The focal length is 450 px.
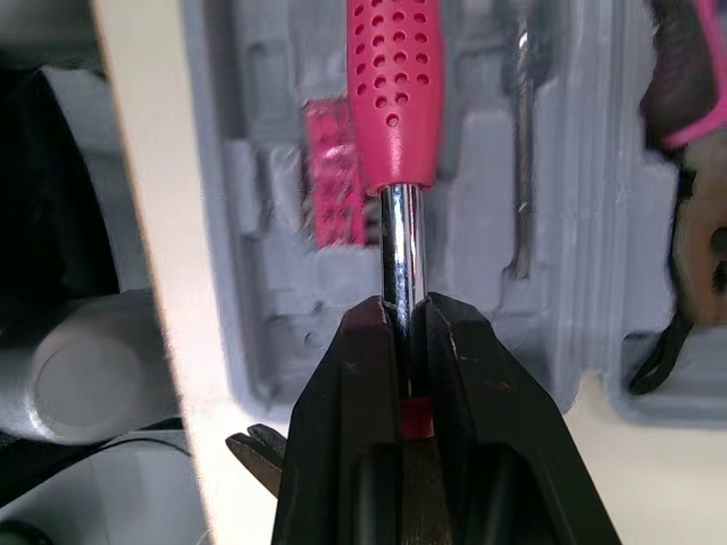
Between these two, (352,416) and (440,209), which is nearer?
(352,416)

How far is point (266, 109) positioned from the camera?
144 millimetres

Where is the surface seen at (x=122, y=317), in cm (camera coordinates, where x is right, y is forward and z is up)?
(-16.9, 30.6, -3.0)

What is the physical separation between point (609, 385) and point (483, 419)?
11.0cm

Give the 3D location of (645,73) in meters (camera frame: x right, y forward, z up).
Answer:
(0.080, 0.126, 0.058)

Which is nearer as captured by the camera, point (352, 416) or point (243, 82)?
point (352, 416)

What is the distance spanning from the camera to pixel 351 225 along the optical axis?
14.5 cm

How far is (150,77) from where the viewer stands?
0.158 meters

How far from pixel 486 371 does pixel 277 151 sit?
107 mm

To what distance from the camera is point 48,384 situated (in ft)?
0.860

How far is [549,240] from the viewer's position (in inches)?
5.48

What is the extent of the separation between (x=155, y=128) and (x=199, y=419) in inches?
4.60

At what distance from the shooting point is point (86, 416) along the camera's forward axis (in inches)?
10.80

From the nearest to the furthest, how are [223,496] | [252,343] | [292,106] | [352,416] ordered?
[352,416] → [292,106] → [252,343] → [223,496]

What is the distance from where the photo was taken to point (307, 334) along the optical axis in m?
0.159

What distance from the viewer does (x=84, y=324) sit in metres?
0.283

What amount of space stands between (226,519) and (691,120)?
228 mm

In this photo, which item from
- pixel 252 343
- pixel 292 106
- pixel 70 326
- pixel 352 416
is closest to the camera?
pixel 352 416

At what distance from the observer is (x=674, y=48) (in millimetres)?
121

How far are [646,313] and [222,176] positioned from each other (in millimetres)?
145

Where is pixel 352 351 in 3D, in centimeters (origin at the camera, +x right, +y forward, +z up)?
(-0.2, 7.3, -1.3)

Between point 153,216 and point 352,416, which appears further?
point 153,216

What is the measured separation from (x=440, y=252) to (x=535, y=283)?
0.032 meters
